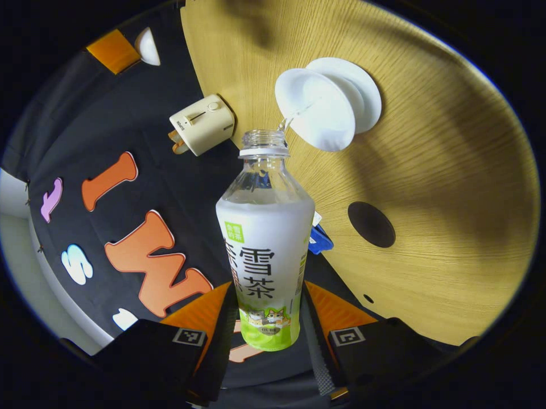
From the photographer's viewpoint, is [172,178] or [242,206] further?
[172,178]

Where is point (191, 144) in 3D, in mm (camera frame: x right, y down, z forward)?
(-215, -182, 423)

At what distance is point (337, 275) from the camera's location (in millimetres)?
584

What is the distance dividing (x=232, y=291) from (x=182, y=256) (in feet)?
1.632

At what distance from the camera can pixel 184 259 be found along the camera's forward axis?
1.723ft

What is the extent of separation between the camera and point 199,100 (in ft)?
1.260

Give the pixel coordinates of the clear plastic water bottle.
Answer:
(265, 238)

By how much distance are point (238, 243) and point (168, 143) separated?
58.5 centimetres

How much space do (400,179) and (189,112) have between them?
0.479 meters

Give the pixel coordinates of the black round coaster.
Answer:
(371, 224)

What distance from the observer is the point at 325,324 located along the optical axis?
0.075 m

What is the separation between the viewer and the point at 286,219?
0.083 m

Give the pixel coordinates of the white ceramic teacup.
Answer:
(321, 111)

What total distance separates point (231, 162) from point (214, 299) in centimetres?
52.5

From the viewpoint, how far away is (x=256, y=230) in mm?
84

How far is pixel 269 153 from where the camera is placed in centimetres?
9.2

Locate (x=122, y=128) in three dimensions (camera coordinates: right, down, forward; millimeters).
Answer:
(-551, -324, 437)

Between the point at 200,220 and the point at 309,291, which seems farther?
the point at 200,220

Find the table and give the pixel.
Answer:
[443,170]

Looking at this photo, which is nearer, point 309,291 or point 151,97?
point 309,291

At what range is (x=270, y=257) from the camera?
0.088m
